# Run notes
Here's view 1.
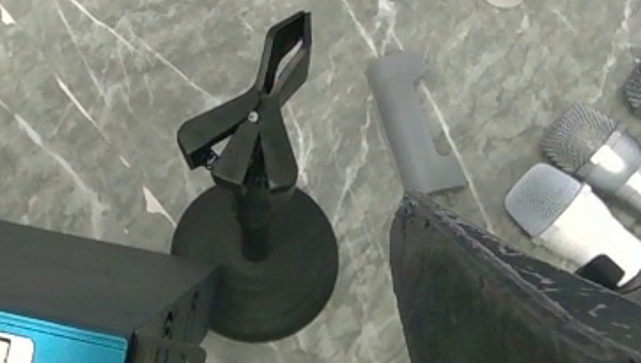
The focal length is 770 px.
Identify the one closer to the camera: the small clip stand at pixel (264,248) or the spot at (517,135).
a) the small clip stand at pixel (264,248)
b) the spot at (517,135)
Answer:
a) the small clip stand at pixel (264,248)
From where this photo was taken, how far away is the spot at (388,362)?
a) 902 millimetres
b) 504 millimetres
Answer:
b) 504 millimetres
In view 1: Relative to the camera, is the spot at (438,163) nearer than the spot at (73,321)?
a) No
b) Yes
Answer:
a) No
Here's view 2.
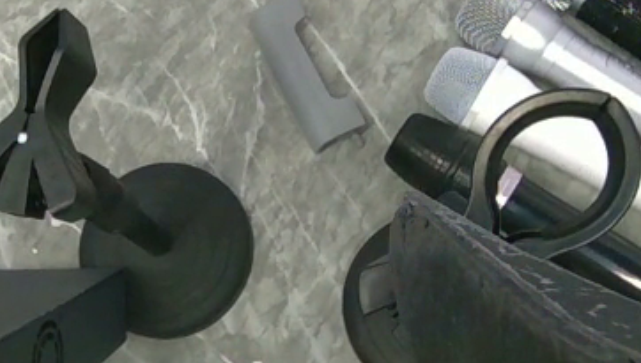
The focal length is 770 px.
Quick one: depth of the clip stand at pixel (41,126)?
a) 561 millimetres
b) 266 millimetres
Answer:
b) 266 millimetres
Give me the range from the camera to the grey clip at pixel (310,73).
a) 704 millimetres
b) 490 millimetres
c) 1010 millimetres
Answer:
b) 490 millimetres
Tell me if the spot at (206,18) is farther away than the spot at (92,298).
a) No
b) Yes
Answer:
b) Yes
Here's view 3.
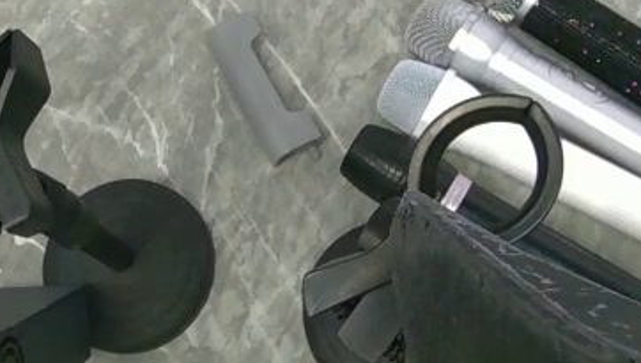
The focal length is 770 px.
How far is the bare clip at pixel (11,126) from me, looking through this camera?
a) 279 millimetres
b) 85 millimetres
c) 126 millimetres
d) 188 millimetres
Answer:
a) 279 millimetres
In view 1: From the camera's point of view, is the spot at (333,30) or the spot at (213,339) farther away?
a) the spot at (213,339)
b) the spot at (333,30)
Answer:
b) the spot at (333,30)
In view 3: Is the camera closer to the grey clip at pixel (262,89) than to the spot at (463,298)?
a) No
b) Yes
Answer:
a) No
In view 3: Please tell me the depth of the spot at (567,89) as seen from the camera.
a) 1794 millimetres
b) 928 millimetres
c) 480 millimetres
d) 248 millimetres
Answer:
c) 480 millimetres
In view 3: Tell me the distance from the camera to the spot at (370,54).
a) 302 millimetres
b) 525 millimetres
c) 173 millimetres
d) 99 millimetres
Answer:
b) 525 millimetres
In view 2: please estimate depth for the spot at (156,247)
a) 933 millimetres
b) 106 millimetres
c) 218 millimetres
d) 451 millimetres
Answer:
d) 451 millimetres
